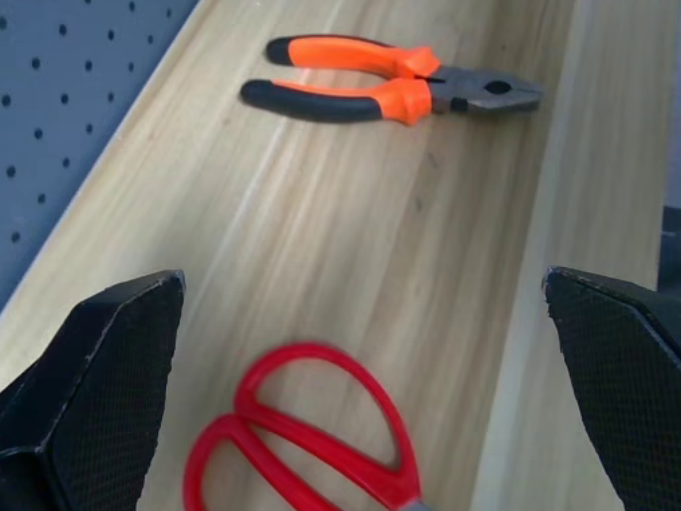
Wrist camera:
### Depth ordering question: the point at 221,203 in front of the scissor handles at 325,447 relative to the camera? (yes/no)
No

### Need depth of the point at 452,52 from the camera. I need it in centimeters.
30.1 centimeters

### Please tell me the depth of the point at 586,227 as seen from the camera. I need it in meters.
0.241 meters

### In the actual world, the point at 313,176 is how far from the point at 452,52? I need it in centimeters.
11.1 centimeters

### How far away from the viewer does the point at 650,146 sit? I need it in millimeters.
256 millimeters

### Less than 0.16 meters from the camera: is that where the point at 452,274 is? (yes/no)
No

